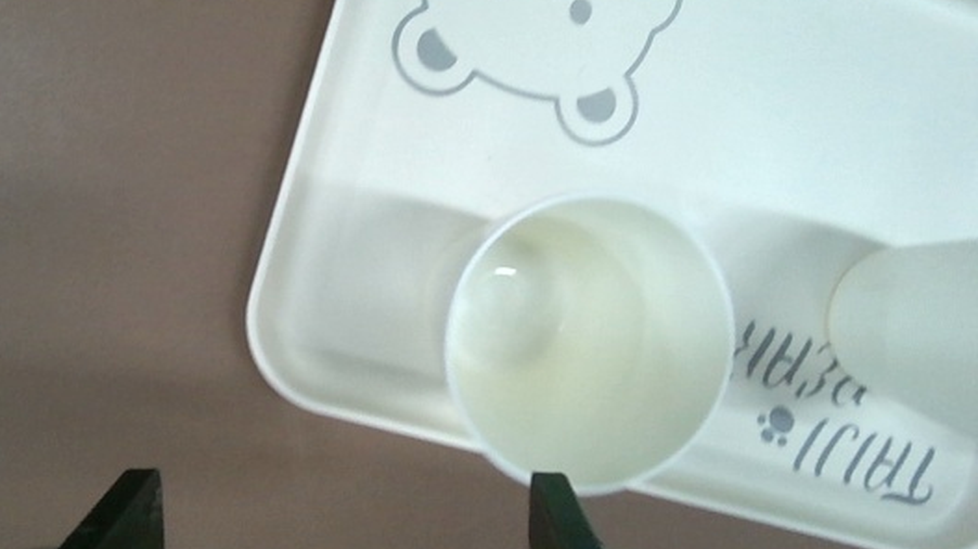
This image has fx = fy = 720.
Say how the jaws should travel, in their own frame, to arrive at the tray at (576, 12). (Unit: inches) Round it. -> 3 inches to the right, then 5 inches up, then 4 inches forward.
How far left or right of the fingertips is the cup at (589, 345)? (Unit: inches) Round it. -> 3 inches to the right.
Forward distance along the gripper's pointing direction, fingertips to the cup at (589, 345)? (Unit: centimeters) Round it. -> 8 centimeters.
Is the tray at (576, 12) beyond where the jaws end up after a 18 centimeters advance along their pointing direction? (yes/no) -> No.
